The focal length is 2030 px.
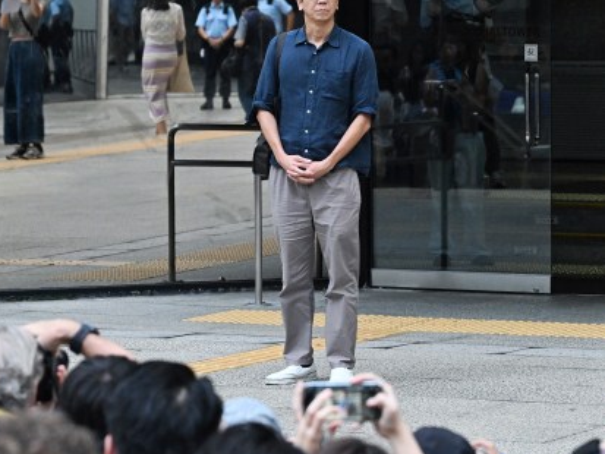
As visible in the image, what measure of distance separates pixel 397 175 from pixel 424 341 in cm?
204

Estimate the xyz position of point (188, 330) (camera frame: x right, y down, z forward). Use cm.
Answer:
(-64, 58, 1134)

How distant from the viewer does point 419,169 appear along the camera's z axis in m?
12.6

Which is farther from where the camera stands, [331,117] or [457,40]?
[457,40]

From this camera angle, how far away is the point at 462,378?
9675mm

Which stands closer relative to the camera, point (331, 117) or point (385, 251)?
point (331, 117)

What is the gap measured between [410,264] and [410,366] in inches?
103

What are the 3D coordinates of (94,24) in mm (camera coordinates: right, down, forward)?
(-1324, -1291, 12858)

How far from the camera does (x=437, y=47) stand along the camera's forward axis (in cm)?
1249

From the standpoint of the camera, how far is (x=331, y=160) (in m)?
9.27

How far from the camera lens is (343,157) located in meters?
9.32

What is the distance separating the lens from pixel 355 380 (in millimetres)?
4257

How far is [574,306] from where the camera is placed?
12.1 metres

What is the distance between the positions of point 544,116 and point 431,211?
914 millimetres

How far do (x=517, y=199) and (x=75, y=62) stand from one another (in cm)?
293

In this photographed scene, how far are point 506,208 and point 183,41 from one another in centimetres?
231

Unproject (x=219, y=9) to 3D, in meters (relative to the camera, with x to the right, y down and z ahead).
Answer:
(-0.53, -1.38, 12.86)

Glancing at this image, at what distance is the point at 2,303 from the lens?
41.0 ft

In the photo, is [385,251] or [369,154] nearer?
[369,154]

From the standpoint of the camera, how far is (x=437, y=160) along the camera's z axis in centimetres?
1262

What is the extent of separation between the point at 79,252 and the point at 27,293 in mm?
501
